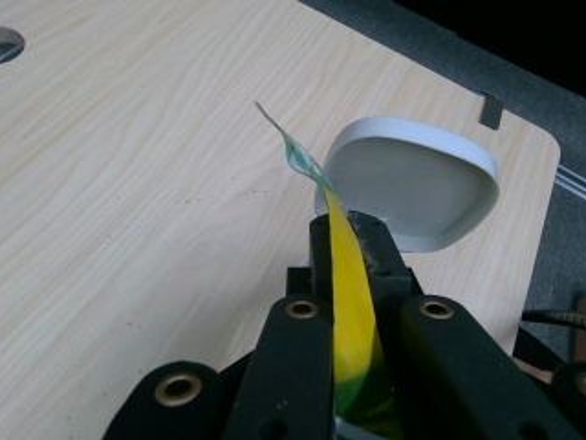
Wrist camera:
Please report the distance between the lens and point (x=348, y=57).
42.6 centimetres.
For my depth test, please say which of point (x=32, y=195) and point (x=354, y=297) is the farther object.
Point (x=32, y=195).
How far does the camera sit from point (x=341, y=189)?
18.7 centimetres.
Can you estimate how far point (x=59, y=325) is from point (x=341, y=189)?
21.0 centimetres.
